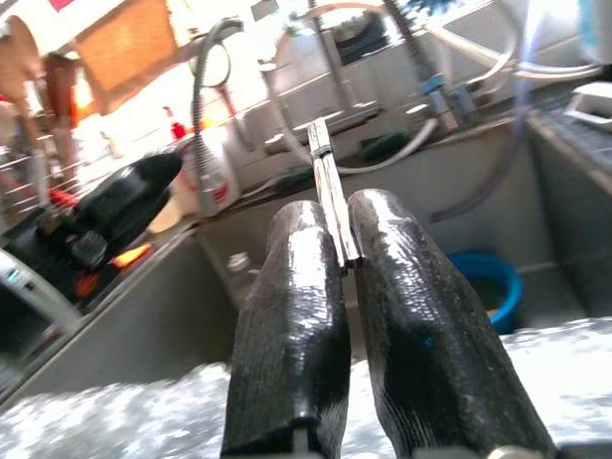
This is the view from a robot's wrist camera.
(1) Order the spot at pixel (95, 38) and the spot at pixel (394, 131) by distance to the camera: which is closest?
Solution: the spot at pixel (394, 131)
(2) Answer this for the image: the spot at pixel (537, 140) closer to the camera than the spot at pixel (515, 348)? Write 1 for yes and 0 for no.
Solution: 0
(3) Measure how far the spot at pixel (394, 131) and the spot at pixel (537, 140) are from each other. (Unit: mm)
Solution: 186 millimetres
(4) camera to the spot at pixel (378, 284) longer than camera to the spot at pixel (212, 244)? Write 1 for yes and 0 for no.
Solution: 0
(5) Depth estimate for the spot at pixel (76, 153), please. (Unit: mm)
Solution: 671 millimetres
